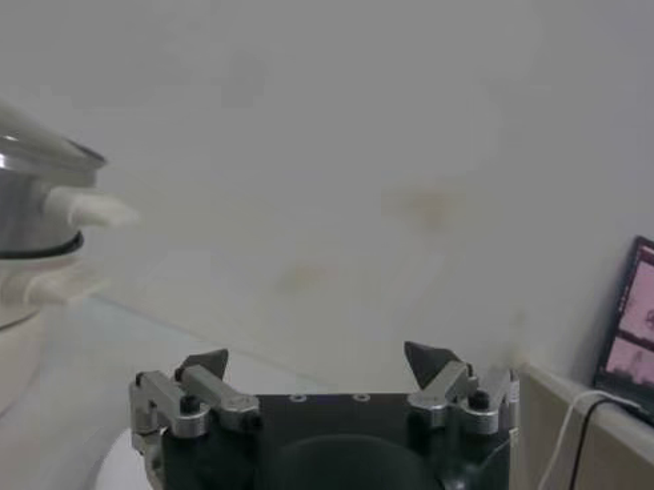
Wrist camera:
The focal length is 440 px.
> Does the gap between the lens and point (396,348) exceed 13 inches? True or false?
True
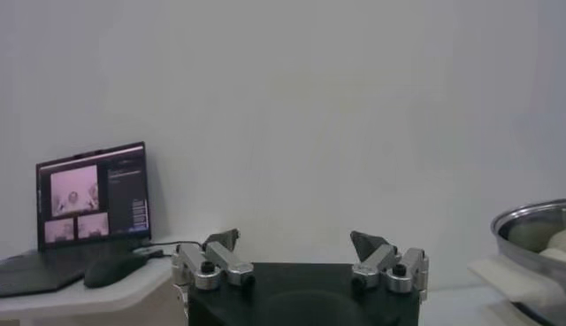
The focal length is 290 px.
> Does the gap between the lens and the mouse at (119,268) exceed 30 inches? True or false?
False
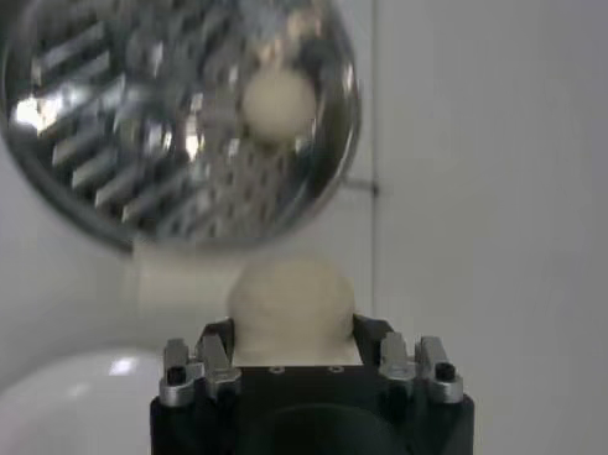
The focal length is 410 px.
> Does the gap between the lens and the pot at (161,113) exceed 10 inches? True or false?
True
